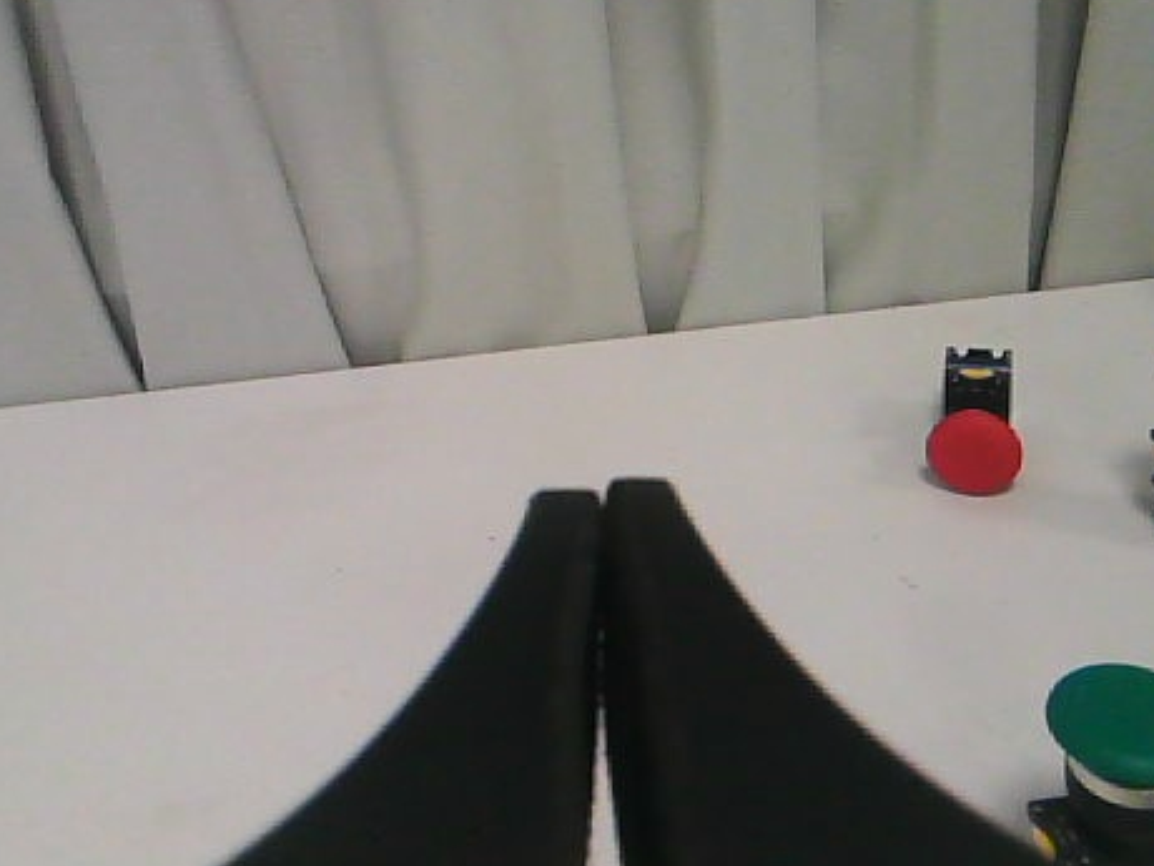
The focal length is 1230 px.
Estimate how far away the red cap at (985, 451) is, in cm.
48.7
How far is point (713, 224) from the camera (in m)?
0.660
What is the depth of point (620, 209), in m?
0.650
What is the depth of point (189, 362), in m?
0.665
